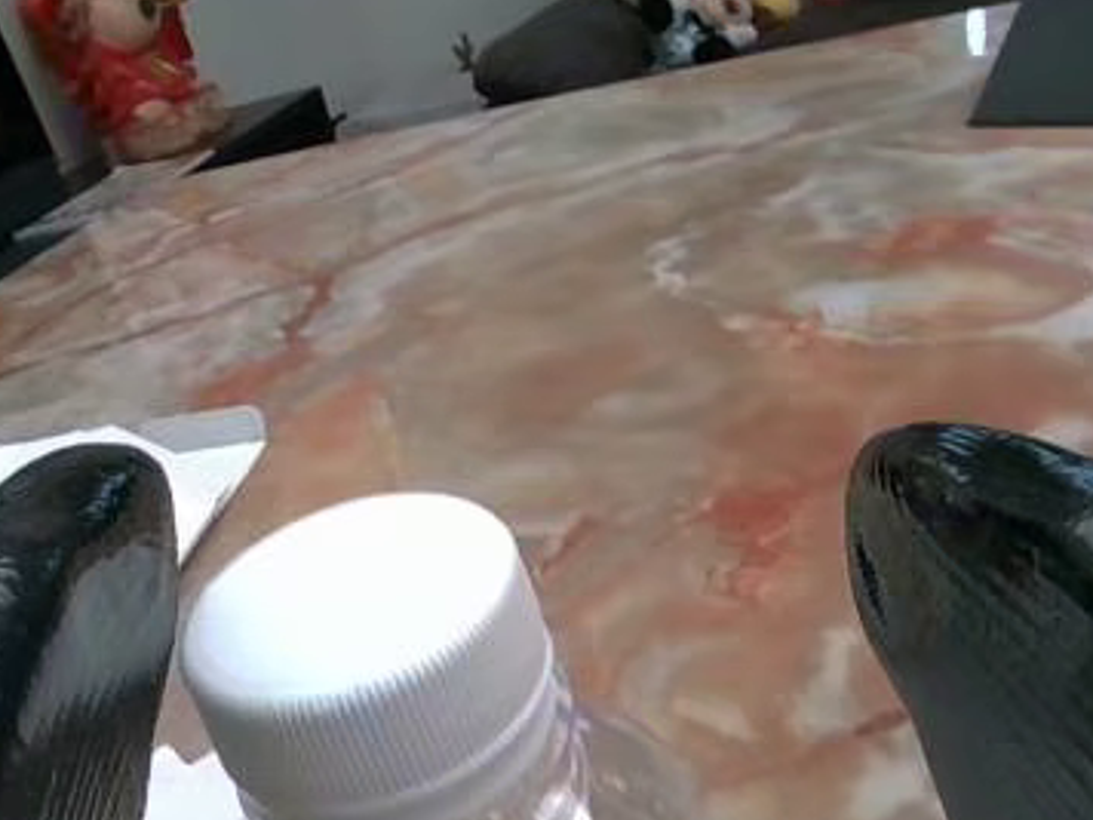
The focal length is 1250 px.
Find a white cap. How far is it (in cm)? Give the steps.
Position in the image: (373, 680)
Endpoints: (216, 741), (535, 605)
Span in the image = sqrt((535 - 216)^2 + (741 - 605)^2) = 347 px
Real span ≈ 2.6 cm
Depth = focal length * real span / span in the image = 1250 * 2.6 / 347 = 9.4 cm
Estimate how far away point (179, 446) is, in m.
0.48
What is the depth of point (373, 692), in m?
0.09
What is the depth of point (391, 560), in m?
0.10
